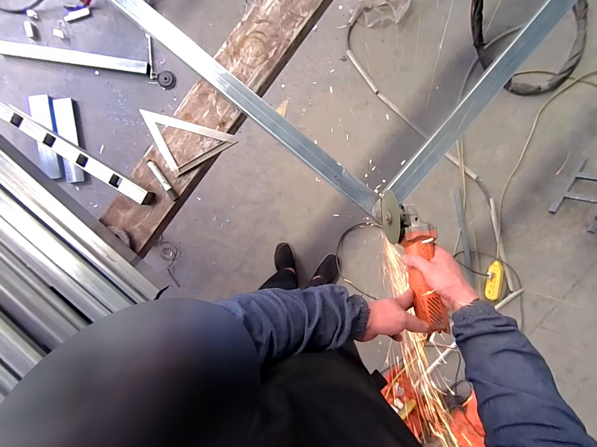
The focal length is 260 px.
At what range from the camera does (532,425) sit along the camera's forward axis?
0.322 meters

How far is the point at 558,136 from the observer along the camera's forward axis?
1.383 metres

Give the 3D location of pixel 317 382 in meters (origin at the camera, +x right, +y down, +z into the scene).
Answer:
(0.023, 0.194, 0.315)

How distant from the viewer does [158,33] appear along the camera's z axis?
0.678 meters

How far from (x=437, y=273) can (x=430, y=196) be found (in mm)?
1048

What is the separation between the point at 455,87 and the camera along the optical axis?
1395 millimetres

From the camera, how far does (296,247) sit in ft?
4.615

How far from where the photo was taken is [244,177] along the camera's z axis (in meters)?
1.432

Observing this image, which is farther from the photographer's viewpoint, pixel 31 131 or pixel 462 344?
pixel 31 131

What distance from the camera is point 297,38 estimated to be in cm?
69.6

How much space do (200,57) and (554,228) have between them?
184.5cm

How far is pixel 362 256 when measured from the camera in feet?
4.282

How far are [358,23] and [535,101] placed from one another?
3.376 feet

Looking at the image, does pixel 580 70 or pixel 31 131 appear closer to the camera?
pixel 31 131

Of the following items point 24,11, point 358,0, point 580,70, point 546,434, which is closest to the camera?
point 546,434

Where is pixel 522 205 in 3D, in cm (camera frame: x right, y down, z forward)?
(119.9, -9.7, 138.0)

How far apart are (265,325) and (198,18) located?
181.4 cm

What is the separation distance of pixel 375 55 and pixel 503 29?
2.330ft

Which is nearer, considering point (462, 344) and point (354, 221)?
point (462, 344)

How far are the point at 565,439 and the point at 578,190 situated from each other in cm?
166.0

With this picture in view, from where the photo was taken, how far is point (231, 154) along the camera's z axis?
1.428 metres

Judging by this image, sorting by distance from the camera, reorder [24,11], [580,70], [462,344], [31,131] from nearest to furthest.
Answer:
[462,344], [31,131], [580,70], [24,11]

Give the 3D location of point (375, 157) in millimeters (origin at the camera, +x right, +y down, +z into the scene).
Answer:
(416, -355, 1394)
